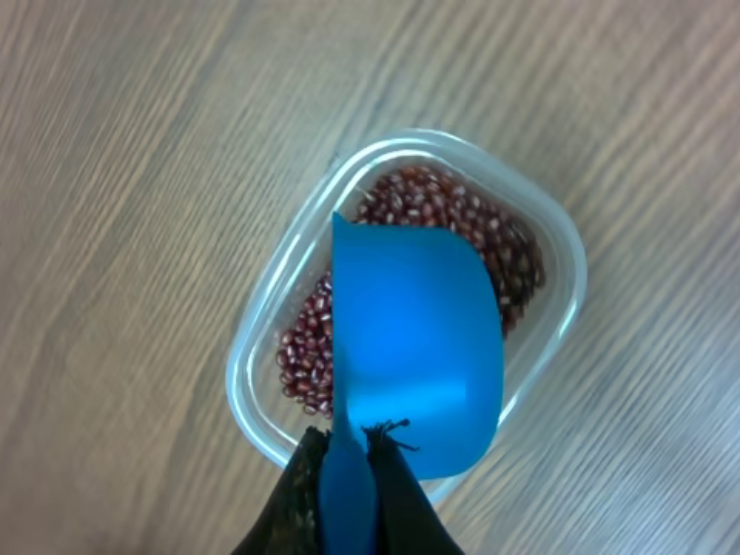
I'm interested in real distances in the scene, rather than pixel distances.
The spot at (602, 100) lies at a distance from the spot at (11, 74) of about 34 centimeters.
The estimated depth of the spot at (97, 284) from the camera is 31 centimeters.
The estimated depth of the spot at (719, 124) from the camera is 24 centimeters.
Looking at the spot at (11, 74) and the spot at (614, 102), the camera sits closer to the spot at (614, 102).
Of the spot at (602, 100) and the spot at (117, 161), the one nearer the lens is the spot at (602, 100).
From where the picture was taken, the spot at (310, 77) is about 27 centimeters away.
